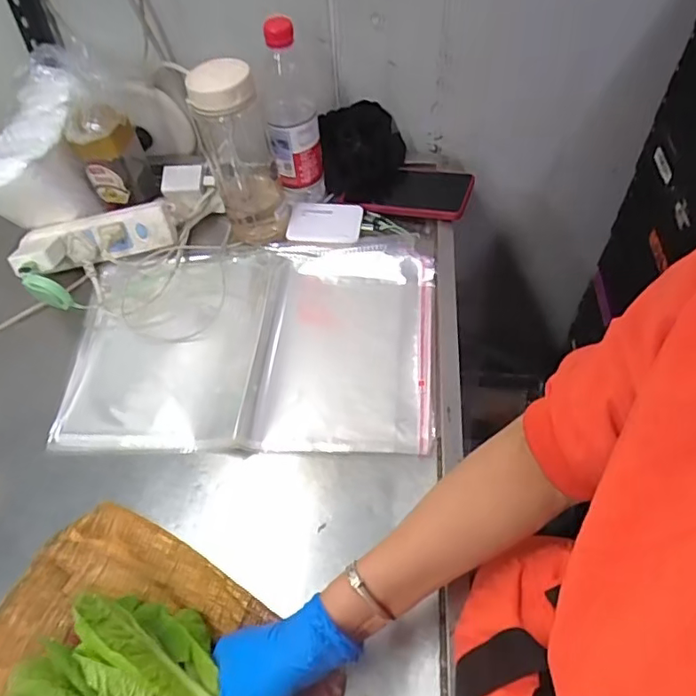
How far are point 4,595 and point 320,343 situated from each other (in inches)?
14.75

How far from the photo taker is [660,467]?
205 mm

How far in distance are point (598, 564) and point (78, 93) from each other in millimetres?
731

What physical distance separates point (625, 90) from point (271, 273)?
0.502 meters

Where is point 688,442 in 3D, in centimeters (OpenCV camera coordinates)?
(11.9, 3.3, 19.7)

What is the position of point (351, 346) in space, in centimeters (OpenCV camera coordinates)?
(0.4, -0.1, 62.1)

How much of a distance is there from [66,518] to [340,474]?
265 mm

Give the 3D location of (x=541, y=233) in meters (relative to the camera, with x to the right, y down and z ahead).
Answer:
(0.310, -0.184, 0.904)

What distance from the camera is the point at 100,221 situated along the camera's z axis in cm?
70.9

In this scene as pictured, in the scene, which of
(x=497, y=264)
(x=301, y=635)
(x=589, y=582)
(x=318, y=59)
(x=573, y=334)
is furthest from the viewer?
(x=573, y=334)

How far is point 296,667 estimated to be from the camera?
37.2 cm

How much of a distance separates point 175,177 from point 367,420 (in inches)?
17.30

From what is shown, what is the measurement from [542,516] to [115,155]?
0.637 meters

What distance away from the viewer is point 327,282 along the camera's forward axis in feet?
2.177

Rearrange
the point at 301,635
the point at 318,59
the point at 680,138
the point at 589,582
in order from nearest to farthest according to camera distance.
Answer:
the point at 589,582 < the point at 301,635 < the point at 680,138 < the point at 318,59

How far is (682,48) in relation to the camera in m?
0.691

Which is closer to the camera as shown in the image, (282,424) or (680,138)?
(282,424)

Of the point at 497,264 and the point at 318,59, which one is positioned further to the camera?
the point at 497,264

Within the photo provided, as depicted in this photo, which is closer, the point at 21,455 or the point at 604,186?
the point at 21,455

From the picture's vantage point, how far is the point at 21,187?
2.149ft

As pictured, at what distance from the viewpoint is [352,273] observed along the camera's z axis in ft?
2.211

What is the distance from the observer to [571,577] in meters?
0.237

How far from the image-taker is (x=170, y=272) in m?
0.686
